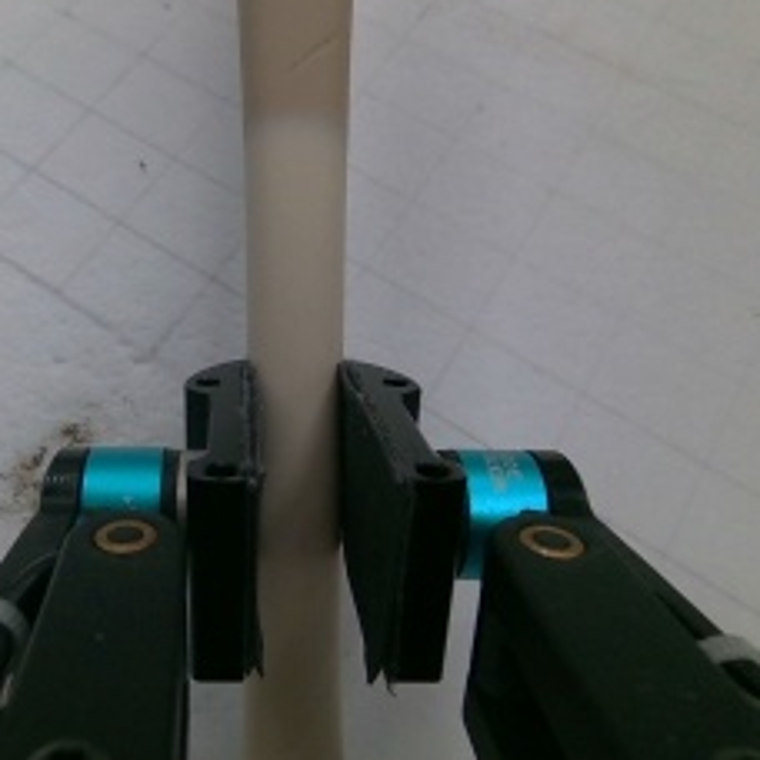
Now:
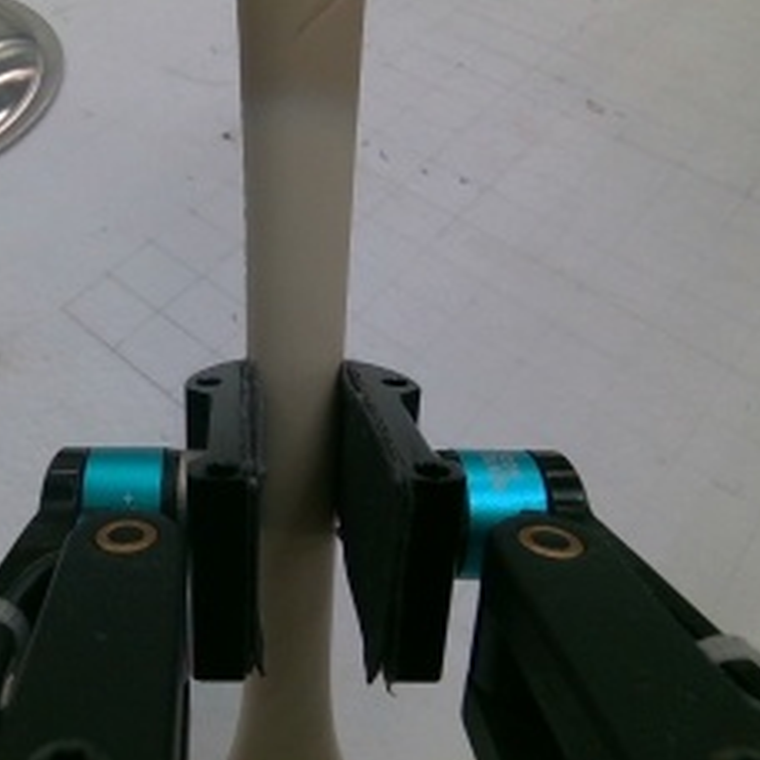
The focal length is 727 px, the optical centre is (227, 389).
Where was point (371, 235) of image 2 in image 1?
hidden
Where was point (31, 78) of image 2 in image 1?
out of view
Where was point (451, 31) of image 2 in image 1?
out of view
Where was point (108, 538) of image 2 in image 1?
on the gripper
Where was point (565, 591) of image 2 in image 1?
on the gripper
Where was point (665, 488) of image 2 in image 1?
out of view
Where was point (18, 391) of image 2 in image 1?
out of view
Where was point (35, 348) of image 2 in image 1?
out of view
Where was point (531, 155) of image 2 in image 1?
out of view
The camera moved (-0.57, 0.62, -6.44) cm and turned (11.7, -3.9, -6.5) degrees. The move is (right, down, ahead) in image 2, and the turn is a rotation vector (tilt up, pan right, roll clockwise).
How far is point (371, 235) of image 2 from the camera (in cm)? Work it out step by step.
In image 1: hidden, so can't triangulate
Estimated depth ≈ 24.7 cm
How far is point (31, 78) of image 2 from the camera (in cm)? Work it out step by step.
In image 1: out of view, so can't triangulate
Estimated depth ≈ 29.4 cm
